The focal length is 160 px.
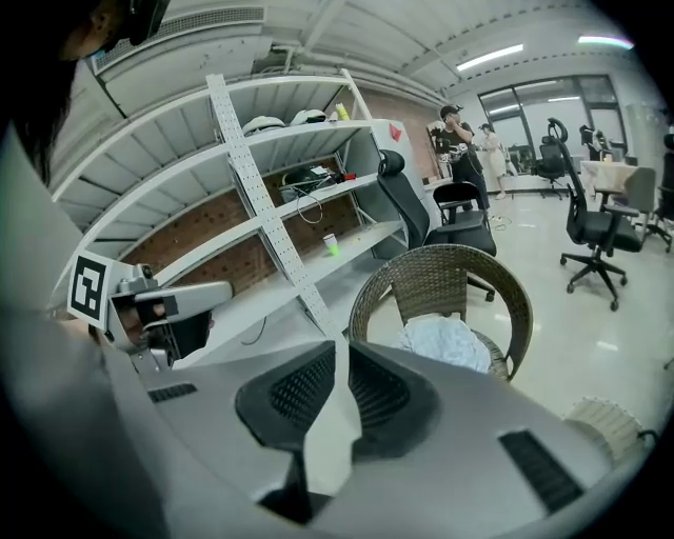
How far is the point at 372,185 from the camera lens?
141.4 cm

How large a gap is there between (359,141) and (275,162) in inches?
29.43

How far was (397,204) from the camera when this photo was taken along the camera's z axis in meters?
0.869

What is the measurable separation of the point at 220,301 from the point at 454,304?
2.193 feet

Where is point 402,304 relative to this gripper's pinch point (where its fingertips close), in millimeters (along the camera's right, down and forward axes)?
(244, 100, 475)

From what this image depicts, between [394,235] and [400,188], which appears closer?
[400,188]

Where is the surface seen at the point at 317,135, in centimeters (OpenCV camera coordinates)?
(-16.8, -91.0, 91.9)

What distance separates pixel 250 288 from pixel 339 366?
0.936m

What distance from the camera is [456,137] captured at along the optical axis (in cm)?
124.6

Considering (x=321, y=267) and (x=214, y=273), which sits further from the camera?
(x=214, y=273)

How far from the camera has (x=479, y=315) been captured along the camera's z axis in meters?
0.835

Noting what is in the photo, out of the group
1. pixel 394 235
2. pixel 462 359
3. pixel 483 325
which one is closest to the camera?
pixel 462 359

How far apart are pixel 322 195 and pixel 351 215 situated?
900mm

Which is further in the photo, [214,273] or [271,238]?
[214,273]

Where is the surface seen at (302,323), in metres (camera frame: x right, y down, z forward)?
(-0.326, 0.492, 1.267)

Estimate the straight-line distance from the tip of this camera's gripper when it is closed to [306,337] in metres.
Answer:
1.134

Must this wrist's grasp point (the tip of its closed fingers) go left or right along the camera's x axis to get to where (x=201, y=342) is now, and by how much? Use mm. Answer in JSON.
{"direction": "left", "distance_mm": 169}

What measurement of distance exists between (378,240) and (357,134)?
0.962 m

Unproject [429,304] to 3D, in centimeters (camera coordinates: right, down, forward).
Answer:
(33.7, 15.2, 55.7)

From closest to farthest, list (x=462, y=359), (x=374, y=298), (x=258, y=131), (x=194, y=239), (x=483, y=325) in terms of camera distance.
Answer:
(x=462, y=359) < (x=374, y=298) < (x=258, y=131) < (x=483, y=325) < (x=194, y=239)

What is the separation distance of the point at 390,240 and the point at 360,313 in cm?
117.8

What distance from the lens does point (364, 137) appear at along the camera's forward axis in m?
1.126

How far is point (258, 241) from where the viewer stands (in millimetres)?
1300

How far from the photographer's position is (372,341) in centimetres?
103.8

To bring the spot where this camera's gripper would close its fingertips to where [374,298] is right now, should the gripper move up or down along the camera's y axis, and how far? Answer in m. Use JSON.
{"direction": "down", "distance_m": 0.068}

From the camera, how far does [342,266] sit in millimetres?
1694

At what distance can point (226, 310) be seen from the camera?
0.981 meters
